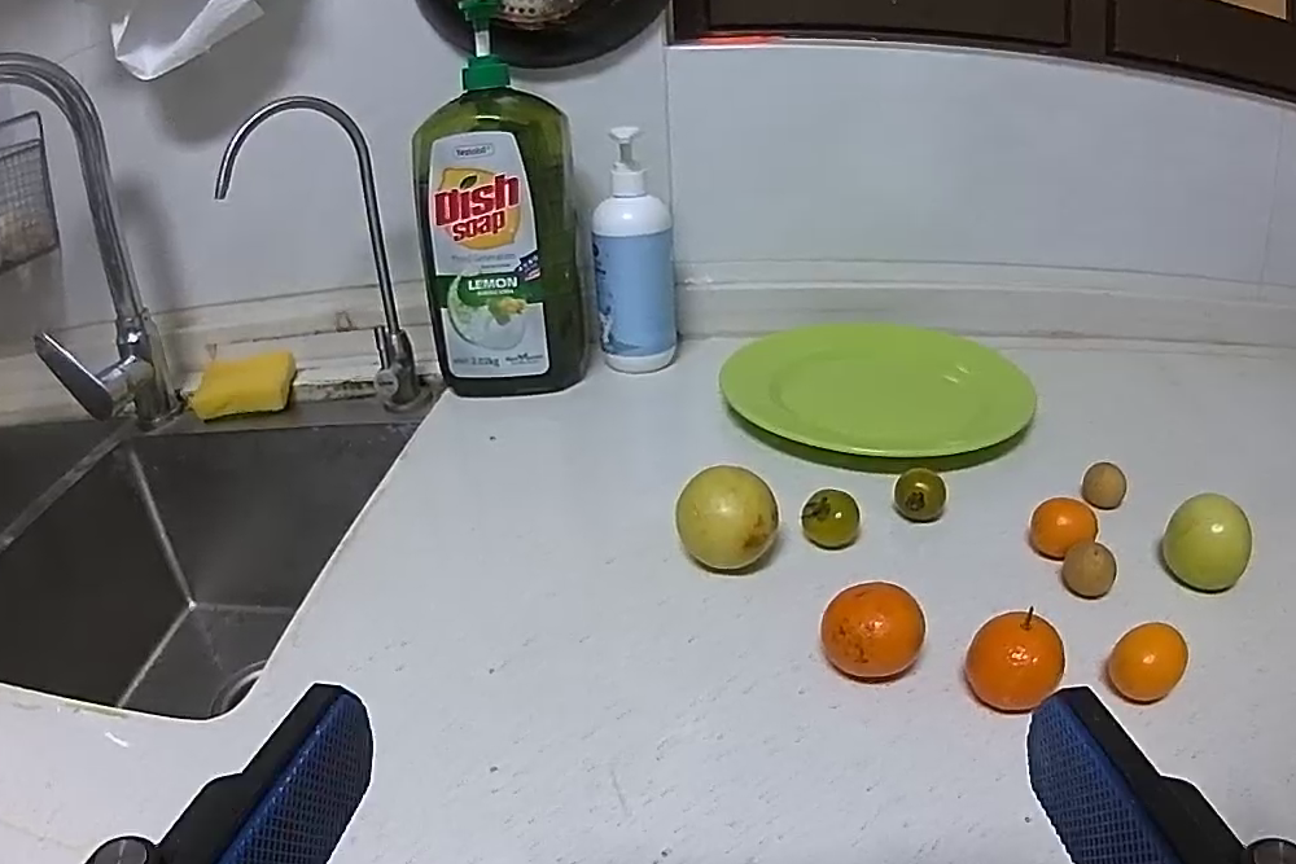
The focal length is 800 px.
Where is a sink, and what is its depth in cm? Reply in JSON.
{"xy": [62, 545], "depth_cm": 51.2}
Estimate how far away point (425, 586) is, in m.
0.38
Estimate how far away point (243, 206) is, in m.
0.63
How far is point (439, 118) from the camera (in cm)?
49.3
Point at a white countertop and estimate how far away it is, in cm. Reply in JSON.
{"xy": [581, 753], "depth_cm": 28.9}
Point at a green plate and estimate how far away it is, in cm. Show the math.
Location: (879, 397)
Edges: (719, 373), (1035, 411)
Apparent span = √((1035 - 719)² + (411 - 373)²) = 318 px
Physical span ≈ 21.9 cm
Distance from the camera = focal length × physical span / apparent span = 800 × 21.9 / 318 = 55.1 cm
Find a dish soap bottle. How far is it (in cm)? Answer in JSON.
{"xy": [503, 261], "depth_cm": 53.0}
